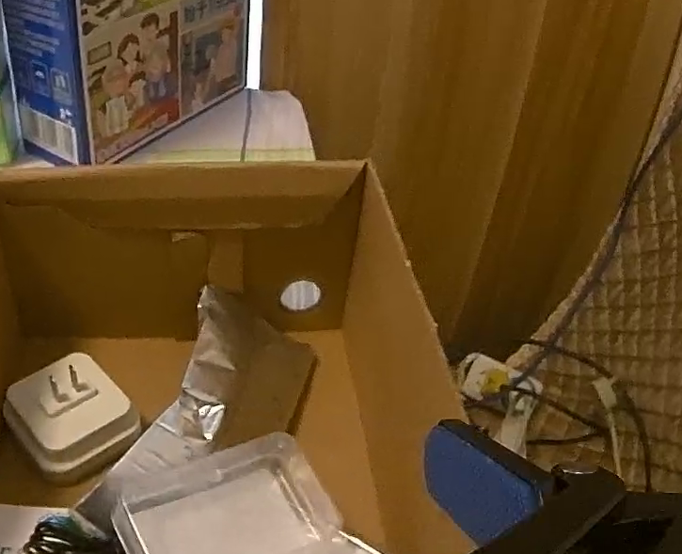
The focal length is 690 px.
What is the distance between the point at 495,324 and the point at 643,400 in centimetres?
31.4

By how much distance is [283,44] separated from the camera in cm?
66.8

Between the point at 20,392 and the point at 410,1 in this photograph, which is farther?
the point at 410,1

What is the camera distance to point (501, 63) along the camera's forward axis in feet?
2.394

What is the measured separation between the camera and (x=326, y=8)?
0.652 meters

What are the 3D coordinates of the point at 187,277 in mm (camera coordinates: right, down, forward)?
(-88, 0, 401)

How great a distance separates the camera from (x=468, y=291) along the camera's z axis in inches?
37.51

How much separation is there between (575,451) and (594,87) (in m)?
0.423

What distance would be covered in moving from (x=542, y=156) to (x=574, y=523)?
79.6 centimetres

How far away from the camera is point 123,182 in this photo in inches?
13.83

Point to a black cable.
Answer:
[62, 542]

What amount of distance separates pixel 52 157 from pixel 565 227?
653 mm

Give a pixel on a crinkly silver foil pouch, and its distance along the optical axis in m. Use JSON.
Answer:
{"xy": [217, 368], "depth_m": 0.346}

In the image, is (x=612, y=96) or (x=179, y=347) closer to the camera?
(x=179, y=347)

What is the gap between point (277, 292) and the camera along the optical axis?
0.427 metres

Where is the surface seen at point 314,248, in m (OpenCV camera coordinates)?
(-0.015, -0.016, 0.408)

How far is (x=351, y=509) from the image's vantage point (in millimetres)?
363

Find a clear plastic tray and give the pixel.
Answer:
[236, 523]

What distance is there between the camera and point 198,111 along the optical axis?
2.116ft

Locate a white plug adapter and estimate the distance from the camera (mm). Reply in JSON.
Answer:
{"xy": [71, 419], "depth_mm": 344}

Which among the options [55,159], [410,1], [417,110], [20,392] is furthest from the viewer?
[417,110]

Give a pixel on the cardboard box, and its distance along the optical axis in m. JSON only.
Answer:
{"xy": [387, 264], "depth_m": 0.347}
